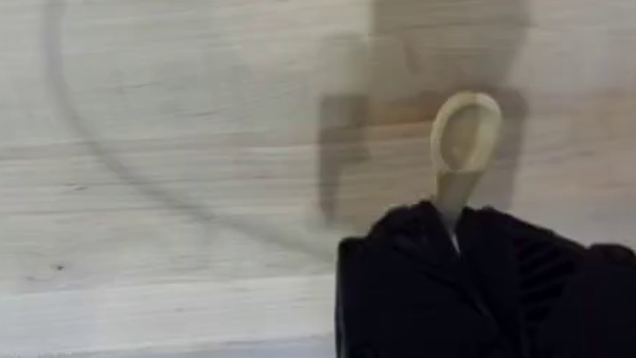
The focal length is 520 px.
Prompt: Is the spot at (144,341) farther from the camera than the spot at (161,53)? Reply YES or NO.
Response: YES

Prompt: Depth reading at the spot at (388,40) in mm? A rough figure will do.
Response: It's roughly 257 millimetres from the lens.

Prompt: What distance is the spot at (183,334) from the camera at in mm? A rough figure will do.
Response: I'd say 330 millimetres.

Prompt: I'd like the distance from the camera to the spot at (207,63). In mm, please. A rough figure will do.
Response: Around 262 millimetres.

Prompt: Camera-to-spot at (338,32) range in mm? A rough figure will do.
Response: Maybe 256 millimetres.

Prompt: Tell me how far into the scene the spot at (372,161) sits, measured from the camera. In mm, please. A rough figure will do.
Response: About 284 millimetres.

